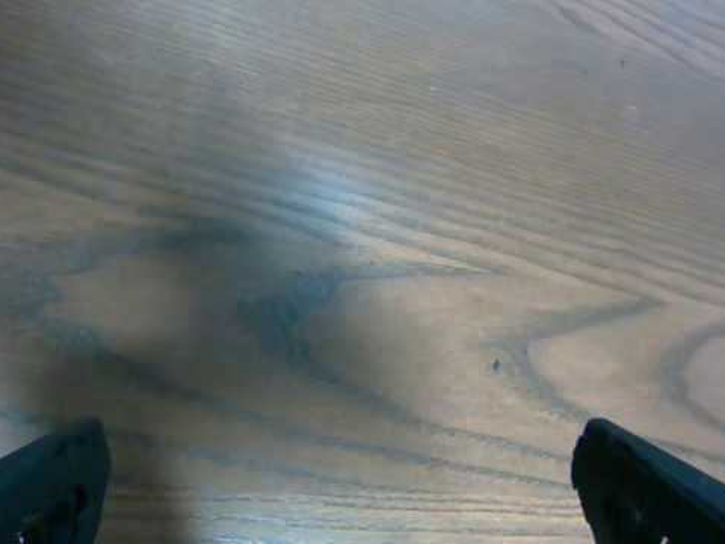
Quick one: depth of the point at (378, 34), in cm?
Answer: 24.9 centimeters
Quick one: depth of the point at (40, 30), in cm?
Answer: 18.1 centimeters
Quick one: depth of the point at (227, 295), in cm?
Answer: 18.0 centimeters
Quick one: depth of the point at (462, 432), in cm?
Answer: 20.3 centimeters
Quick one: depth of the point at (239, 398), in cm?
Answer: 17.1 centimeters
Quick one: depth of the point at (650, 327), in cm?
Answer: 26.3 centimeters
